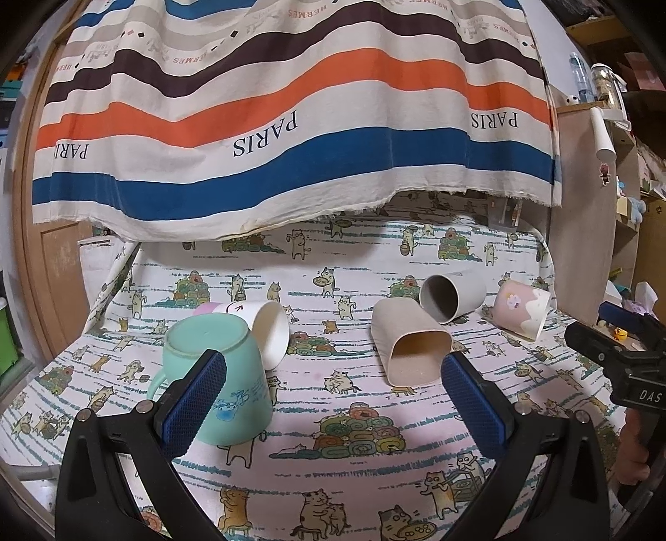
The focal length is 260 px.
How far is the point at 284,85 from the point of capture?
330 mm

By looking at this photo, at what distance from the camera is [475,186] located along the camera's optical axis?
0.464 metres

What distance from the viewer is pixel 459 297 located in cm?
35.5

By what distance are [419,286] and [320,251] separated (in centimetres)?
19.7

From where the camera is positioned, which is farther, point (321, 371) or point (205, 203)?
point (205, 203)

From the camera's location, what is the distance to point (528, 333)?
1.017ft

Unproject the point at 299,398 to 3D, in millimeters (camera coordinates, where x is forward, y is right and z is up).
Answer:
(233, -33, -119)

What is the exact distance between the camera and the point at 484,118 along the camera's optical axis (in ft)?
1.320

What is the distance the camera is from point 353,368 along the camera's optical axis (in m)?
0.284

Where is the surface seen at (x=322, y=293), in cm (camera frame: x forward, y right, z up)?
(43.9, -1.6, -2.6)

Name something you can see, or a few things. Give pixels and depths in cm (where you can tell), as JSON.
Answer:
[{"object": "grey-white cup", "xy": [451, 298], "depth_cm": 43.2}, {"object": "mint green mug", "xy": [231, 376]}, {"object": "beige square cup", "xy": [407, 346], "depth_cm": 30.8}, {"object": "pink cup", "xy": [522, 308], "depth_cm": 31.5}, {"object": "white cup", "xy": [266, 329], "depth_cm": 30.0}]

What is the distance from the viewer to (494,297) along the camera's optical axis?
1.535 feet

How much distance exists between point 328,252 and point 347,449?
0.322 m

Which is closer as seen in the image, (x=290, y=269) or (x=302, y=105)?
(x=302, y=105)

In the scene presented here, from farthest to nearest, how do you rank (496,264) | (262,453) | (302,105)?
(496,264), (302,105), (262,453)

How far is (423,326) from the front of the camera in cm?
25.0

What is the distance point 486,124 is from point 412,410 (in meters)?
0.561

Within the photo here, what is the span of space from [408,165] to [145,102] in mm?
485
